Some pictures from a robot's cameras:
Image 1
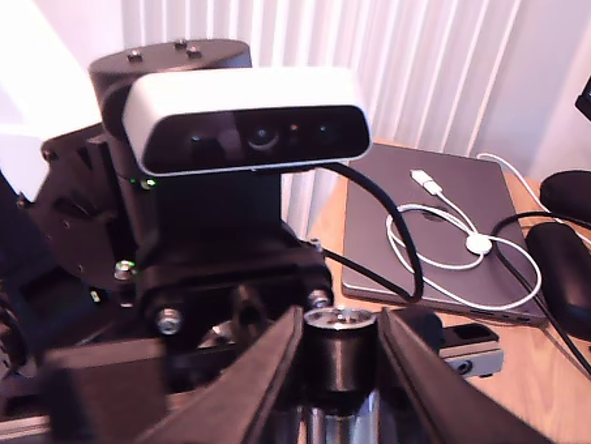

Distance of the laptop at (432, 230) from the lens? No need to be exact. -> Approximately 729 mm
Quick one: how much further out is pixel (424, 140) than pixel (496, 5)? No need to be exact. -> Approximately 155 mm
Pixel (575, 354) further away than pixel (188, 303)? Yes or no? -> Yes
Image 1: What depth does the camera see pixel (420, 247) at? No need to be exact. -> Approximately 701 mm
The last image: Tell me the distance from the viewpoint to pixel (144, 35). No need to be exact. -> Approximately 1066 mm
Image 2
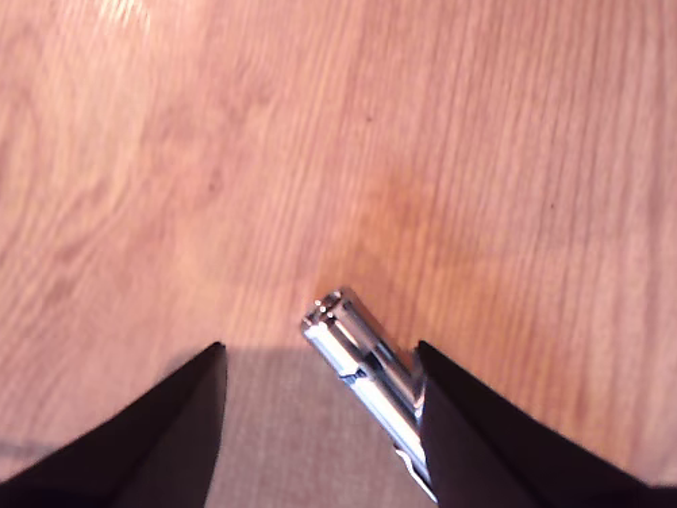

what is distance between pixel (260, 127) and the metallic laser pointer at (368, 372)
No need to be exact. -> Approximately 66 mm
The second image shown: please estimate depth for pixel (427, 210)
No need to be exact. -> Approximately 164 mm
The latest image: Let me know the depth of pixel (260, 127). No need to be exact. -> Approximately 154 mm
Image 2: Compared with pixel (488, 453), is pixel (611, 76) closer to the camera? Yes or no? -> No
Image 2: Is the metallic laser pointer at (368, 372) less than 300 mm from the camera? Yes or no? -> Yes
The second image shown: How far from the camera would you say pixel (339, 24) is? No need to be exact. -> Approximately 154 mm
